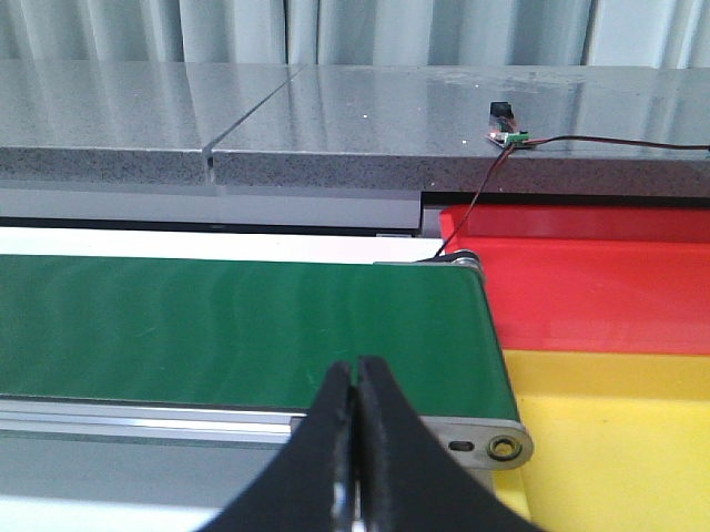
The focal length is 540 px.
Tell me the sideways distance I'd have to cover to line up with the red tray at (599,295). No need to be exact. Write numbers in words.

Right: two hundred fourteen millimetres

How far away from the viewer does the red tray at (599,295) sit? No need to be exact. Write numbers in words.

Four hundred eighty-seven millimetres

Please estimate how far the yellow tray at (621,443) lies ahead of the gripper tips along its pointing axis. No need to be exact. Write numbers in words.

One hundred seventy-four millimetres

